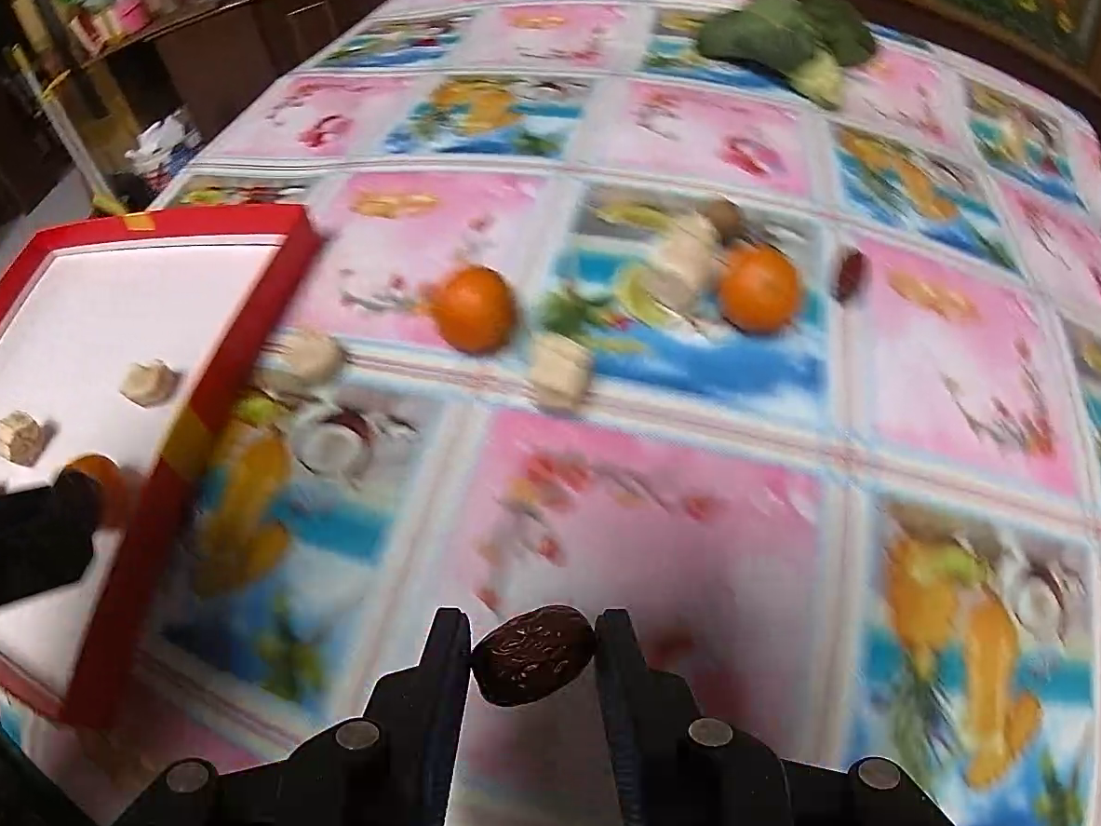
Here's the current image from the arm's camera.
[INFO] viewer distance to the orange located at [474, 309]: 0.207 m.
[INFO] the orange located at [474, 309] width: 0.032 m.
